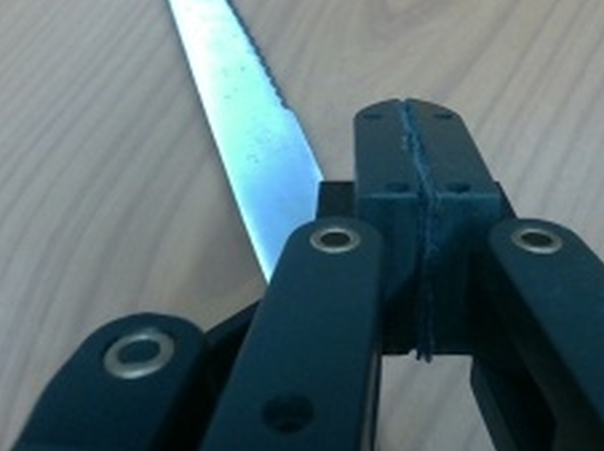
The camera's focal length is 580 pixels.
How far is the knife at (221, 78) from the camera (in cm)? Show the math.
Physical size ~ 1.7 cm
Edge pixels: (197, 88), (263, 64)
Apparent size = sqrt((263 - 197)**2 + (88 - 64)**2) = 70 px
Distance from the camera = focal length * physical size / apparent size = 580 * 1.7 / 70 = 14.1 cm
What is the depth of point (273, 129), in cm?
14.5
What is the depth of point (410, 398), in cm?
13.7
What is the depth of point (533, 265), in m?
0.069
